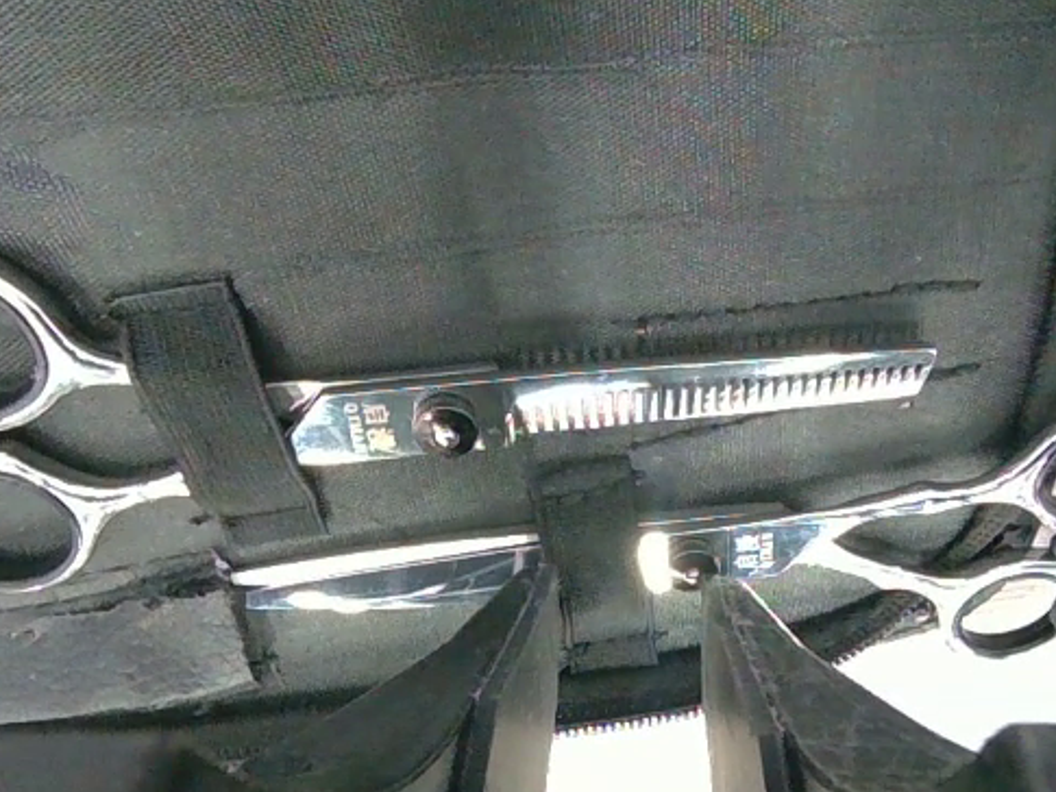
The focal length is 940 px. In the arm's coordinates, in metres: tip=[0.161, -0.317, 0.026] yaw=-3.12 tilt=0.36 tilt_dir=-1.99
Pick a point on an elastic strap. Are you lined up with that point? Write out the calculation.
Elastic strap: pixel (190, 360)
Going straight down, the gripper lands at: (619, 581)
Offset right in the picture ~ -0.056 m
Offset up in the picture ~ 0.043 m
Picture right, in the arm's axes = (cos(yaw), sin(yaw)) = (cos(-3.12), sin(-3.12)) = (-1.000, -0.022)
Picture up, in the arm's axes = (-sin(yaw), cos(yaw)) = (0.022, -1.000)
Move = offset right * picture right + offset up * picture up = -0.056 * (-1.000, -0.022) + 0.043 * (0.022, -1.000) = (0.057, -0.042) m
Target = tip + move = (0.161, -0.317) + (0.057, -0.042) = (0.218, -0.359) m
Distance to move = sqrt(0.057**2 + (-0.042)**2) = 0.071 m
Lined up (within 0.02 m)? 0.071 >= 0.02, so no
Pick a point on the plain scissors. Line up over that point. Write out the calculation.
Plain scissors: pixel (721, 545)
Going straight down, the gripper lands at: (619, 581)
Offset right in the picture ~ 0.016 m
Offset up in the picture ~ 0.006 m
Picture right, in the arm's axes = (cos(yaw), sin(yaw)) = (cos(-3.12), sin(-3.12)) = (-1.000, -0.022)
Picture up, in the arm's axes = (-sin(yaw), cos(yaw)) = (0.022, -1.000)
Move = offset right * picture right + offset up * picture up = 0.016 * (-1.000, -0.022) + 0.006 * (0.022, -1.000) = (-0.016, -0.006) m
Target = tip + move = (0.161, -0.317) + (-0.016, -0.006) = (0.145, -0.323) m
Distance to move = sqrt((-0.016)**2 + (-0.006)**2) = 0.017 m
Lined up already (within 0.02 m)? 0.017 < 0.02, so yes
